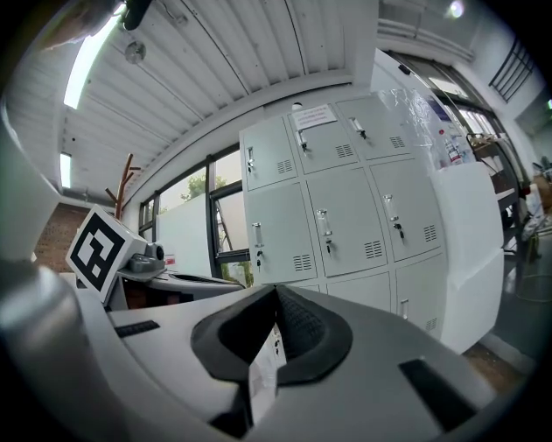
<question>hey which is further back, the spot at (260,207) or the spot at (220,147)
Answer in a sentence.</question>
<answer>Of the spot at (260,207) and the spot at (220,147), the one sitting further away is the spot at (220,147).</answer>
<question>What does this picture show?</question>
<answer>It shows a wide, fisheye view past my gripper of pale grey metal lockers in a white-ceilinged room with windows on the left.</answer>
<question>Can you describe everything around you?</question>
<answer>I'm facing a block of pale grey metal lockers with handles, vents and keys hanging from some of the locks, and my gripper is at the bottom of the view. To the left are dark-framed windows, a brown wooden stand with pegs and a white box with a black and white square marker on it. Overhead is a white ribbed ceiling with bright strip lights.</answer>
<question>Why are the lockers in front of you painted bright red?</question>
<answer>They aren't red; the lockers are a pale grey.</answer>
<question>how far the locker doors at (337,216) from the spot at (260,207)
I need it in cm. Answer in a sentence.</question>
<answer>Measured in 3D, the distance from the locker doors at (337,216) to the spot at (260,207) is 34.0 cm.</answer>
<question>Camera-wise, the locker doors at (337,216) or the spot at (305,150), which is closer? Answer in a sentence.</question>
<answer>Comparing the locker doors at (337,216) and the spot at (305,150), the smaller distance from the camera belongs to the locker doors at (337,216).</answer>
